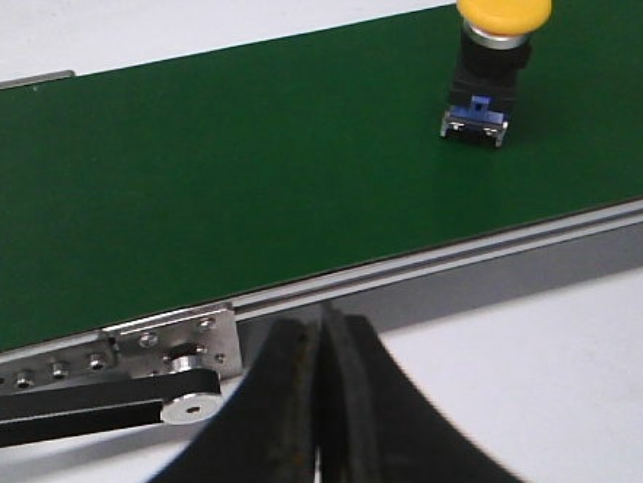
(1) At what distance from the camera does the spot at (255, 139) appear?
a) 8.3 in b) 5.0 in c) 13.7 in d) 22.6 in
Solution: c) 13.7 in
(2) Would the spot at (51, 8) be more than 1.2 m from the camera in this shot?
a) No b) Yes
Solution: a) No
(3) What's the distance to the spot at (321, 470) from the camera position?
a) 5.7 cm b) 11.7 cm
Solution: b) 11.7 cm
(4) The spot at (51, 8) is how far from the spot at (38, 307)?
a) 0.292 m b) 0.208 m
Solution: a) 0.292 m
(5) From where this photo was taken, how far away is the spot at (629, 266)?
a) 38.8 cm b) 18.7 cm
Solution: a) 38.8 cm
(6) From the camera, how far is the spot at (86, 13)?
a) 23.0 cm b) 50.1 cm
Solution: b) 50.1 cm
